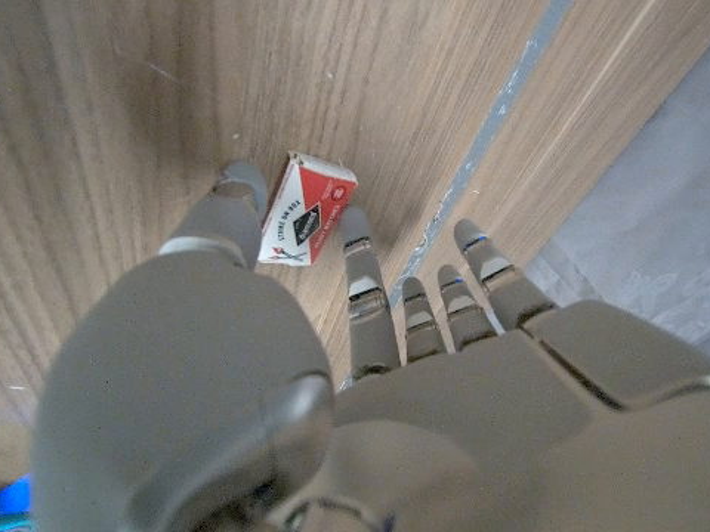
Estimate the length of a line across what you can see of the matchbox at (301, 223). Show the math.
Actual size ≈ 5.5 cm
Endpoints: (287, 265), (324, 162)
Size in the image = √((324 - 287)² + (265 - 162)²) = 109 px
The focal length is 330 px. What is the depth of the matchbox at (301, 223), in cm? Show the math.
Depth = focal length × actual size / size in the image = 330 × 5.5 / 109 = 16.7 cm
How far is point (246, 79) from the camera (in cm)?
12.0
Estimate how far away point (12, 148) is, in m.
0.098
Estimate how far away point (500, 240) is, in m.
0.357
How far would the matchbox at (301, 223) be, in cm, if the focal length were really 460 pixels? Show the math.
Depth = focal length × actual size / size in the image = 460 × 5.5 / 109 = 23.2 cm
